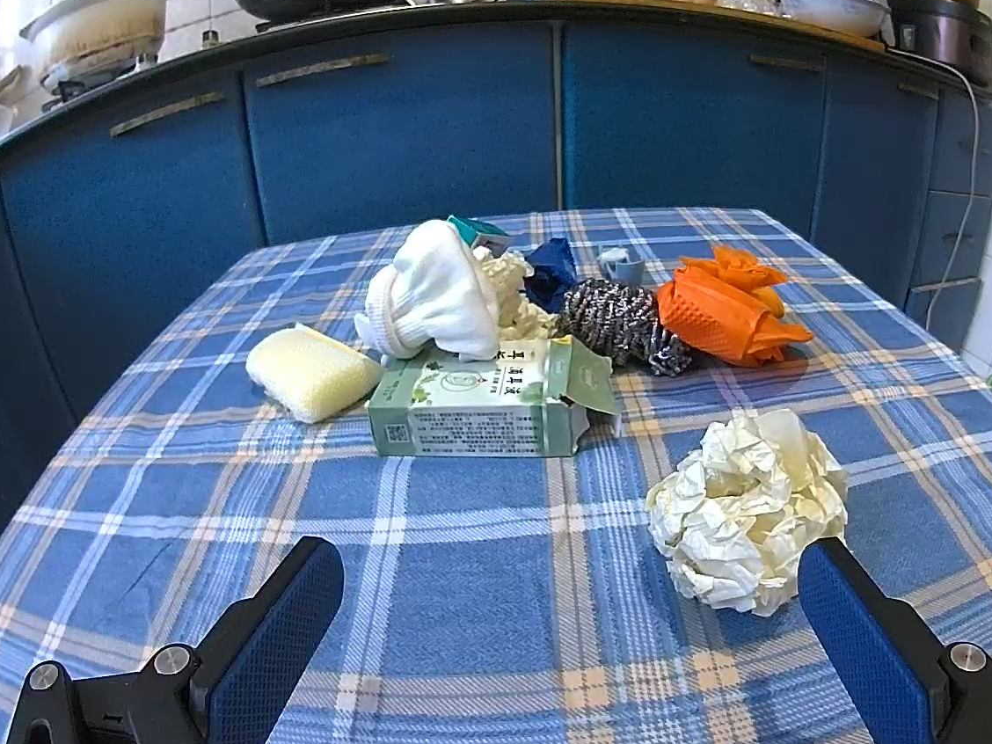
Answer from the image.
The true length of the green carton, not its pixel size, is four inches.
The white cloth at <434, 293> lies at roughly nine inches from the camera.
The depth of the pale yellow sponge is ten inches.
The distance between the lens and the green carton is eight inches.
